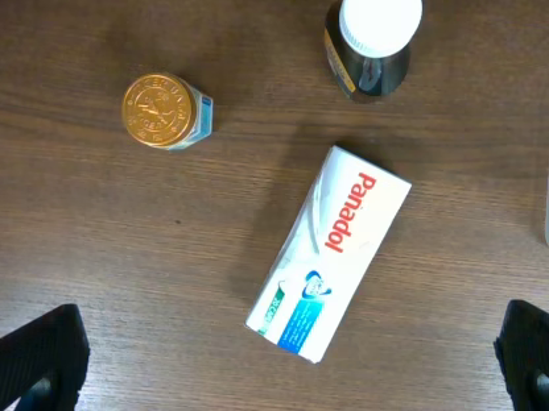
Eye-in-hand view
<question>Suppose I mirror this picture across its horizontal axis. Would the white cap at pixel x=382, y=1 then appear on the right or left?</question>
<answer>right</answer>
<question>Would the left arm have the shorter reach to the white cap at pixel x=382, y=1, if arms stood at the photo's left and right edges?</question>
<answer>no</answer>
